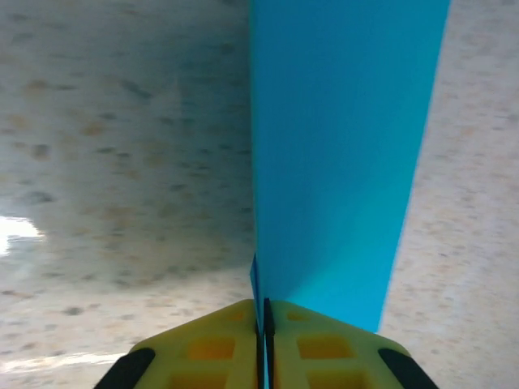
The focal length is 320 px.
(1) How far forward along the gripper's axis does the paper seen at x=340, y=146 sit relative to the gripper's fingertips?
1: 4.1 inches
2: 2.8 inches
3: 1.9 inches
4: 1.3 inches
Solution: 4
(2) How much up or down, in tool terms, separates the jaws' aim from the paper seen at x=340, y=146?
1: 1.6 inches down
2: 1.6 inches up
Solution: 2
(3) The paper seen at x=340, y=146, left or right of the fingertips, and how much?
1: 1.0 inches to the right
2: 1.0 inches to the left
Solution: 1
